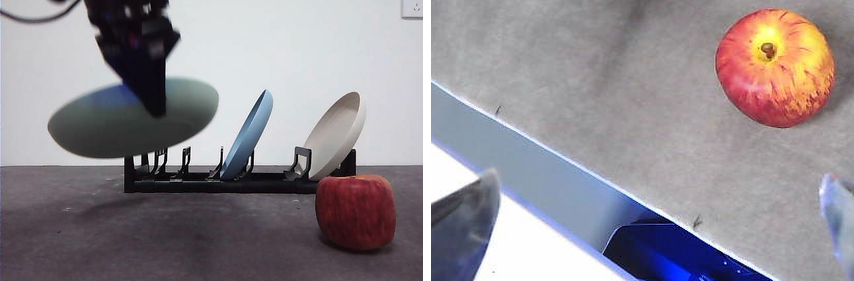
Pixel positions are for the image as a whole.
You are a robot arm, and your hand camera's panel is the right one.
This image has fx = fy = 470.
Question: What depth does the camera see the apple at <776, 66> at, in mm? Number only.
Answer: 272

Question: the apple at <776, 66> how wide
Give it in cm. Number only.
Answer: 6.6

